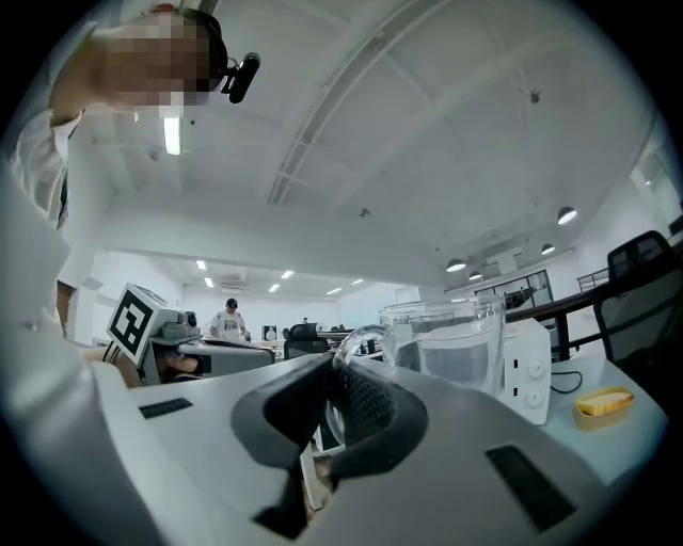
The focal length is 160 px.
Looking through the camera, pixel (x=191, y=299) is about 16.3 feet away.
Going straight from pixel (x=306, y=140) to pixel (x=306, y=181) covers 2.7 feet.
The image puts pixel (x=306, y=140) at a depth of 6.0 feet.
